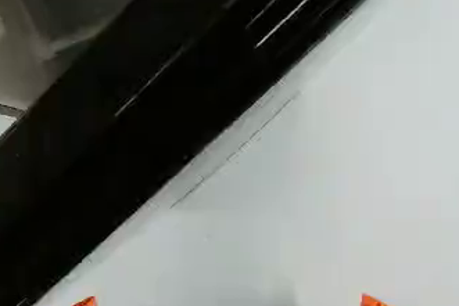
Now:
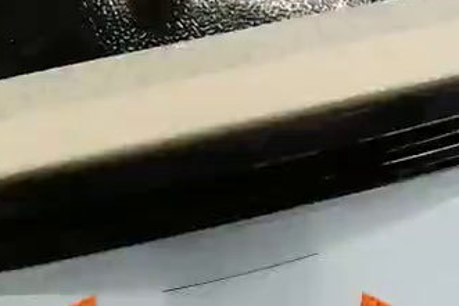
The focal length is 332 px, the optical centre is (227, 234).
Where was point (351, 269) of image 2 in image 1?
[337, 103]
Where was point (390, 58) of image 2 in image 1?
out of view
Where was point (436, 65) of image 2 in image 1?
out of view
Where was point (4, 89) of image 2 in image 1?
out of view
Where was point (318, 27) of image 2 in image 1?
out of view
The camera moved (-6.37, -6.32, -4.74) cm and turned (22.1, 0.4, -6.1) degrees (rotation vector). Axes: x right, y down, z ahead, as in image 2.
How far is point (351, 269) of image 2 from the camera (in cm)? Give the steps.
In image 1: (337, 103)
Lens distortion: small
Corrected for the turn = (337, 103) rotated by (-22.1, -0.4, 6.1) degrees = (333, 248)
Parallax in y = 248 - 269 = -21 px
Pixels from centre = 248 - 234 = 14 px
Depth = (focal length · move down - pixels from centre · move ahead) / parallax = (332 · (-6.32) - 14 · (-4.74)) / (-21) = (-2098.24 - (-66.36)) / (-21) = -2031.88 / (-21) = 96.8 cm
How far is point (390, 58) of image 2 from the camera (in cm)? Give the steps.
In image 1: out of view, so can't triangulate
Depth by eye ≈ 16.7 cm
